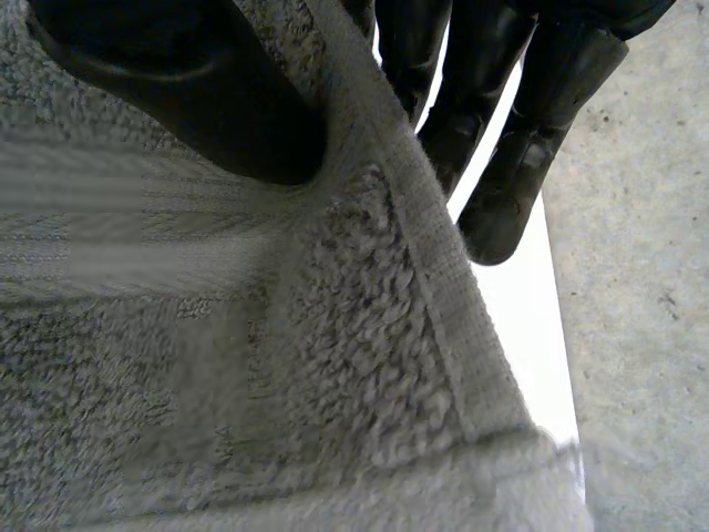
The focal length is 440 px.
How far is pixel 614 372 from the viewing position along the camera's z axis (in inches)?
19.11

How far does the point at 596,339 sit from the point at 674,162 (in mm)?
203

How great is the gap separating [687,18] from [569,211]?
0.21 metres

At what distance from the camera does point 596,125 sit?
18.71 inches

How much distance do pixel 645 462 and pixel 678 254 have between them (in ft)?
0.76

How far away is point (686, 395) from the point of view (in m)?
0.45

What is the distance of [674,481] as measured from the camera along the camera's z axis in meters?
0.46

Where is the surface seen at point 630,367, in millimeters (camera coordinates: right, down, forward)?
(308, 115, 475)

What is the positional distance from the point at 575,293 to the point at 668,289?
89mm

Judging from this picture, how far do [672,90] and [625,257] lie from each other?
6.78 inches

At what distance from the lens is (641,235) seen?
1.501 ft

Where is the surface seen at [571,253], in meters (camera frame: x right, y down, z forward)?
(0.256, -0.011, 0.504)

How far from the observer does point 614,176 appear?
469 millimetres

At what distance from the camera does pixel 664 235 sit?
445mm

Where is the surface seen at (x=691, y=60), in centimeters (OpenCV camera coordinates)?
(33.1, -19.6, 41.9)

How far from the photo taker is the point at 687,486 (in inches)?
17.78

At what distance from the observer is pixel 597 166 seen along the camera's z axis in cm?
47.9

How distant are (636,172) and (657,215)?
0.05m
